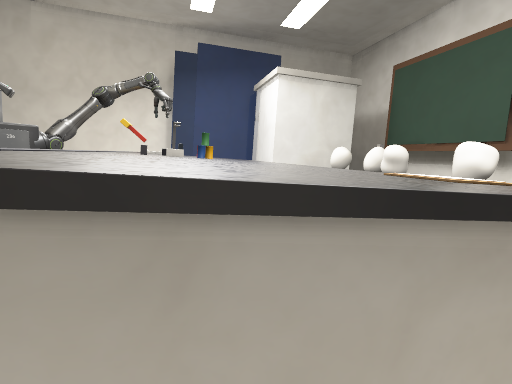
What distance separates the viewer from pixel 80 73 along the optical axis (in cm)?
579.8

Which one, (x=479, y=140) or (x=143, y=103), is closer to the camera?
(x=479, y=140)

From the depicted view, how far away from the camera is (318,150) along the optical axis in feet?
16.325

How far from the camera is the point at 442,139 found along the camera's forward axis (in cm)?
417.5

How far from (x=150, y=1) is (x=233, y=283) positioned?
600.0 centimetres

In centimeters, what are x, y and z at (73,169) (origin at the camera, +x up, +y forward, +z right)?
(2.4, 34.3, -19.6)

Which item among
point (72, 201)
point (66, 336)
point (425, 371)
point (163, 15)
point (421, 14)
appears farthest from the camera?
point (163, 15)

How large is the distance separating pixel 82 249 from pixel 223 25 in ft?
21.054

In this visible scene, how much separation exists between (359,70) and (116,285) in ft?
24.037

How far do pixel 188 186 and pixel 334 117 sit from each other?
494.8 centimetres

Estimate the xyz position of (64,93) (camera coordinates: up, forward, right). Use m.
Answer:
(1.784, 5.772, -3.469)

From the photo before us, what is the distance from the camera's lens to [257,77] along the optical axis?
613.2cm

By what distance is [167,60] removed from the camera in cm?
613.5

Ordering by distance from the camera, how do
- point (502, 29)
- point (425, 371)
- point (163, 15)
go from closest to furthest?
point (425, 371) < point (502, 29) < point (163, 15)

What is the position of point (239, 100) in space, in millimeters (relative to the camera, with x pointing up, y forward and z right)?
(1751, 6099, -316)

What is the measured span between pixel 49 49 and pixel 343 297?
22.727ft

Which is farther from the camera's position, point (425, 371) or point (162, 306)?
point (425, 371)

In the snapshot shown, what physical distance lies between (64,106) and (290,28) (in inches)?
172.05

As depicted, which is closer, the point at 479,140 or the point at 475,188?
the point at 475,188

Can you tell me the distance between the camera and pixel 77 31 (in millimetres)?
5708

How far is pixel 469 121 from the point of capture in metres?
3.803

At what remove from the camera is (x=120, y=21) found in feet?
19.219

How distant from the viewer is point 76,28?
18.697ft
